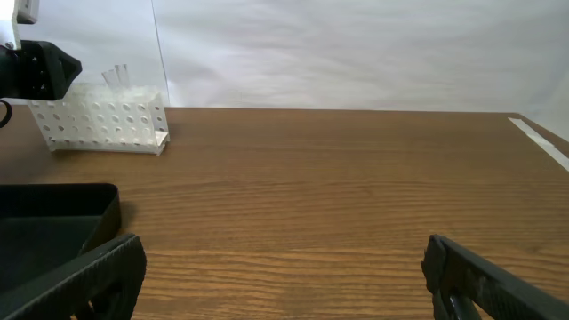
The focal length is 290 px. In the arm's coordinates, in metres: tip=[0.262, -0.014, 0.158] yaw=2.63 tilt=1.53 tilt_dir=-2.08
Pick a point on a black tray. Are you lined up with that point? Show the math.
Black tray: at (53, 218)
Going straight down, the gripper lands: below the image
Error right in the image ≈ -0.267 m
Error up in the image ≈ 0.181 m
Image right, in the arm's axes = (cos(yaw), sin(yaw)) = (cos(2.63), sin(2.63)) = (-0.872, 0.490)
Image up, in the arm's axes = (-sin(yaw), cos(yaw)) = (-0.490, -0.872)
Move = error right · image right + error up · image up = -0.267 · (-0.872, 0.490) + 0.181 · (-0.490, -0.872) = (0.144, -0.289) m
New position = tip + move = (0.262, -0.014) + (0.144, -0.289) = (0.406, -0.303) m
Length of the move = √(0.144² + (-0.289)²) = 0.323 m
Lined up (within 0.02 m)? 0.323 ≥ 0.02, so no
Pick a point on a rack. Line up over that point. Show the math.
Rack: at (101, 120)
Going straight down, the gripper lands: below the image
Error right in the image ≈ -0.277 m
Error up in the image ≈ 0.330 m
Image right, in the arm's axes = (cos(yaw), sin(yaw)) = (cos(2.63), sin(2.63)) = (-0.872, 0.490)
Image up, in the arm's axes = (-sin(yaw), cos(yaw)) = (-0.490, -0.872)
Move = error right · image right + error up · image up = -0.277 · (-0.872, 0.490) + 0.330 · (-0.490, -0.872) = (0.080, -0.423) m
New position = tip + move = (0.262, -0.014) + (0.080, -0.423) = (0.342, -0.437) m
Length of the move = √(0.080² + (-0.423)²) = 0.430 m
Lined up before the move (within 0.02 m)? 0.430 ≥ 0.02, so no
